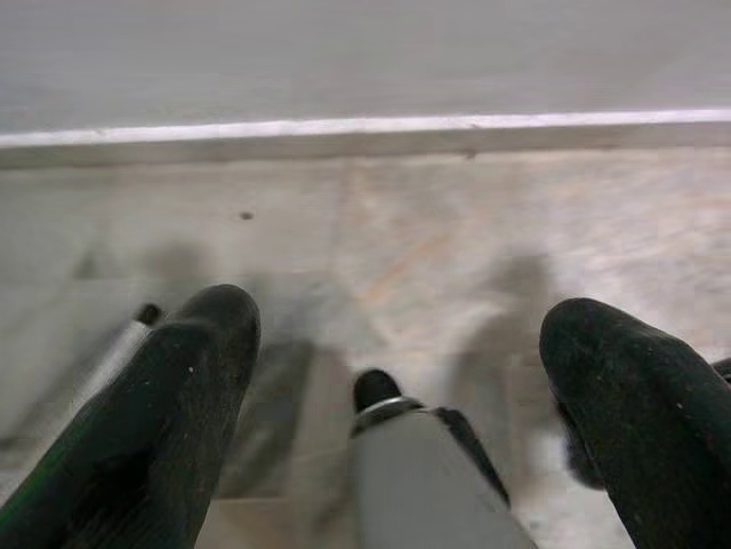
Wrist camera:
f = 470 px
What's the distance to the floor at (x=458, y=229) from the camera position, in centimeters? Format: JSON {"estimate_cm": 68.2}
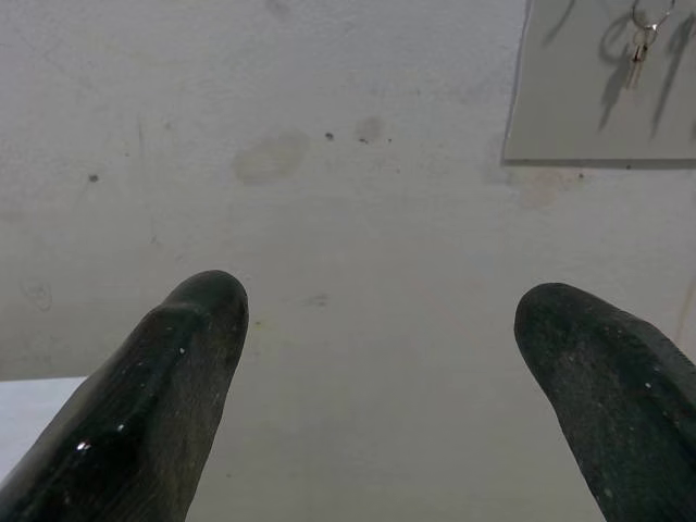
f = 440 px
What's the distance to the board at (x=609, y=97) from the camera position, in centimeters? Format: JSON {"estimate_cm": 46.4}
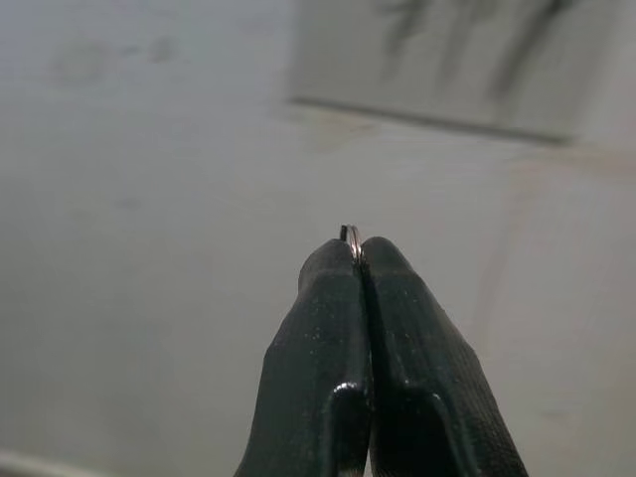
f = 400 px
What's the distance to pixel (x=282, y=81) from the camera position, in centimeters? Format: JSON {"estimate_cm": 42.2}
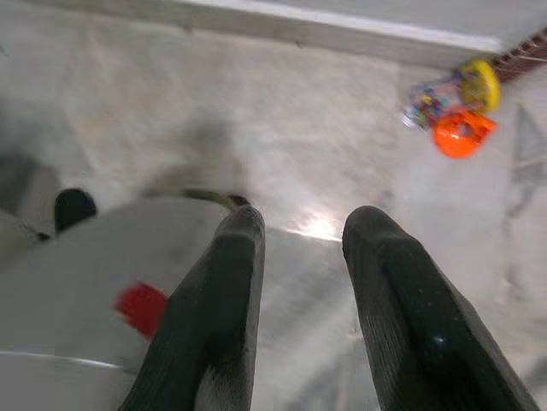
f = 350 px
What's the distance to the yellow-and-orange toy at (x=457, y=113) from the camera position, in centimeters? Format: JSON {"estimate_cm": 58.8}
